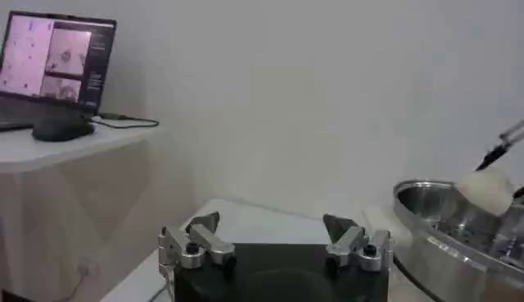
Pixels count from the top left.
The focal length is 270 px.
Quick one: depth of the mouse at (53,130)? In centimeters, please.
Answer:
48.6 cm from the camera.
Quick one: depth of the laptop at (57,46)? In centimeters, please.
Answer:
75.9 cm from the camera.
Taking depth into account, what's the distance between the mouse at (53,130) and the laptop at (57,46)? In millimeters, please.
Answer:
I get 426 mm.
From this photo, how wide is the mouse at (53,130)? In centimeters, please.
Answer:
Around 4.3 cm, I'd say.
